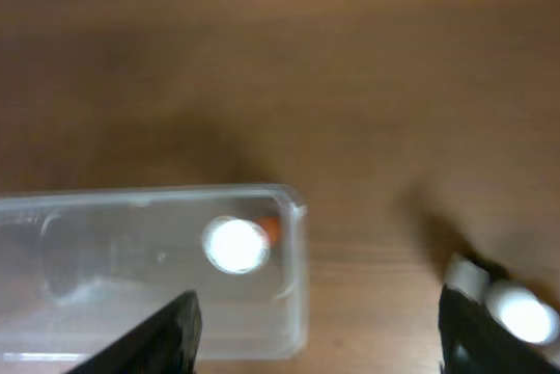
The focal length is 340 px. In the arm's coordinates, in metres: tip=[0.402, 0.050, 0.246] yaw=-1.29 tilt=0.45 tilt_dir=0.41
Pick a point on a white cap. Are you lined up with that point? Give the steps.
White cap: at (234, 239)
Going straight down, the gripper lands at: (324, 224)
Error right in the picture ≈ -0.054 m
Error up in the picture ≈ 0.003 m
Picture right, in the arm's axes = (cos(yaw), sin(yaw)) = (cos(-1.29), sin(-1.29)) = (0.277, -0.961)
Picture up, in the arm's axes = (-sin(yaw), cos(yaw)) = (0.961, 0.277)
Move = error right · picture right + error up · picture up = -0.054 · (0.277, -0.961) + 0.003 · (0.961, 0.277) = (-0.012, 0.053) m
Target = tip + move = (0.402, 0.050) + (-0.012, 0.053) = (0.390, 0.103) m
Length of the move = √((-0.012)² + 0.053²) = 0.054 m
Lined up (within 0.02 m)? 0.054 ≥ 0.02, so no
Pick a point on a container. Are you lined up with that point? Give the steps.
Container: at (89, 256)
Going straight down, the gripper lands at: (324, 224)
Error right in the picture ≈ -0.262 m
Error up in the picture ≈ -0.038 m
Picture right, in the arm's axes = (cos(yaw), sin(yaw)) = (cos(-1.29), sin(-1.29)) = (0.277, -0.961)
Picture up, in the arm's axes = (-sin(yaw), cos(yaw)) = (0.961, 0.277)
Move = error right · picture right + error up · picture up = -0.262 · (0.277, -0.961) + (-0.038) · (0.961, 0.277) = (-0.109, 0.241) m
Target = tip + move = (0.402, 0.050) + (-0.109, 0.241) = (0.293, 0.291) m
Length of the move = √((-0.109)² + 0.241²) = 0.265 m
Lined up (within 0.02 m)? 0.265 ≥ 0.02, so no
